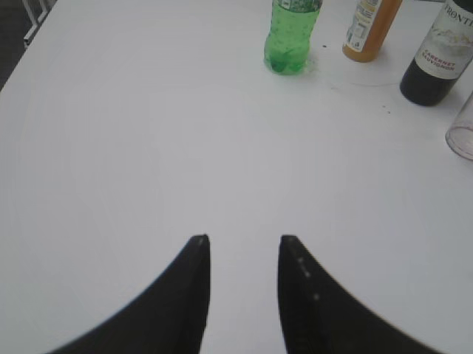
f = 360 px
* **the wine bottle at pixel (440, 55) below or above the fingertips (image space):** above
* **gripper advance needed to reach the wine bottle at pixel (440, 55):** 0.308 m
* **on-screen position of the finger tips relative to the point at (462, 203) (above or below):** below
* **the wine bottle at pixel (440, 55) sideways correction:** right: 0.211 m
